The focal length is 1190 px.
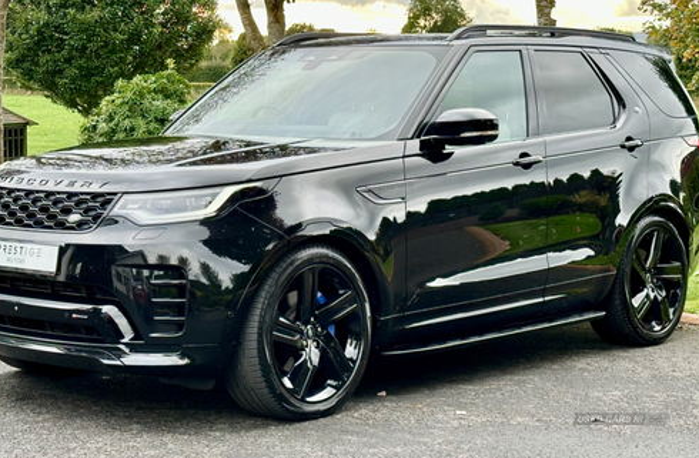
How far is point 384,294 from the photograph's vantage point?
5.94m

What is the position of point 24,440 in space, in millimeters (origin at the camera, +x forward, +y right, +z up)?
(5285, -1444, -939)

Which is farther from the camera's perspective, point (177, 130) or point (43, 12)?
point (43, 12)

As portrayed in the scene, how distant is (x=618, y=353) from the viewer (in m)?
7.74

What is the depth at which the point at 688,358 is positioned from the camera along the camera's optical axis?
297 inches

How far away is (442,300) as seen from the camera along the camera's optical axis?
20.6ft

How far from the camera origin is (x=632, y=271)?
7.69m

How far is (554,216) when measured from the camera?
6882 mm

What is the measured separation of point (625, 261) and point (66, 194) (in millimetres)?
3717

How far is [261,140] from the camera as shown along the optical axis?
6294 millimetres

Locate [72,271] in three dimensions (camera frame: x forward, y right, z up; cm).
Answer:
(522, -122, -19)

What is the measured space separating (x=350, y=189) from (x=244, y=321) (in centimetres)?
88

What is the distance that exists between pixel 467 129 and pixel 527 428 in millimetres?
1563

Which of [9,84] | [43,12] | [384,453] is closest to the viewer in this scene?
[384,453]

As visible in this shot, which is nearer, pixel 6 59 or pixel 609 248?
pixel 609 248

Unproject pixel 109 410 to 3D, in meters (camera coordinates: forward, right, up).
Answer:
(5.88, -1.19, -0.90)

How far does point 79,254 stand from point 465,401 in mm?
2213

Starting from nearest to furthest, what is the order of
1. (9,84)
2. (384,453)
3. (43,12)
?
(384,453) < (43,12) < (9,84)

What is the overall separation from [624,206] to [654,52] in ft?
4.92

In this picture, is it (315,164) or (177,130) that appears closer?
(315,164)

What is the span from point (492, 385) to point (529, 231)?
88cm

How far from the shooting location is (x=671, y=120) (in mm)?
8039

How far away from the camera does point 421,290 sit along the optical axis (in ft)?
20.1
